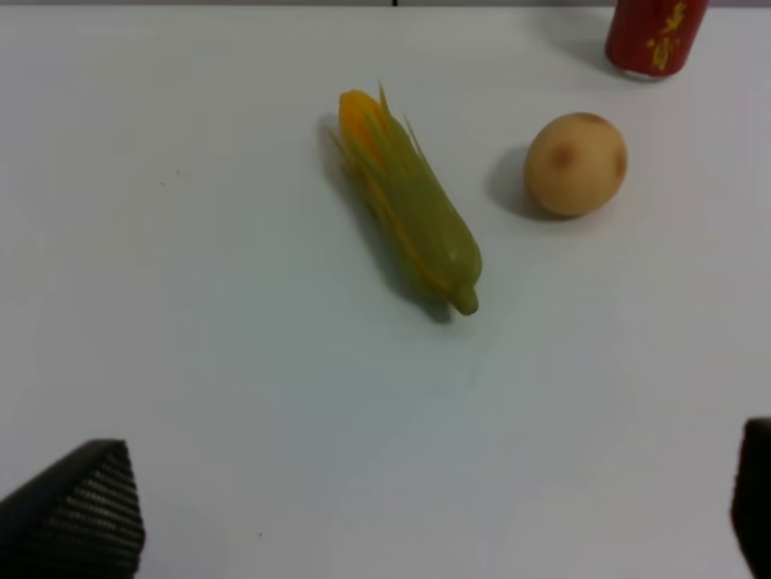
A gripper closing on the corn seen at [410, 205] needs an opening of about 4.7 centimeters.
The depth of the corn seen at [410, 205] is 43.8 centimeters.
